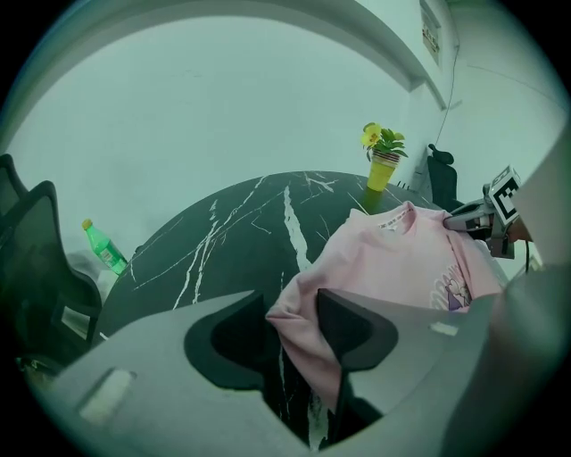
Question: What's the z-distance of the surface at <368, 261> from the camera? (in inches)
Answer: About 4.8 in.

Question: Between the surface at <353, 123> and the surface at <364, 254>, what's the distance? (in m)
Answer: About 0.821 m.

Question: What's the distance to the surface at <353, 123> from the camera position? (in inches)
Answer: About 23.8 in.

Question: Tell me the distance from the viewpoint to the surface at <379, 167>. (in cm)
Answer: About 28.2 cm.

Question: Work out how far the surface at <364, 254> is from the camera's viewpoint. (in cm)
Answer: About 12.3 cm.

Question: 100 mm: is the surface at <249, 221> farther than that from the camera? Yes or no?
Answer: Yes.

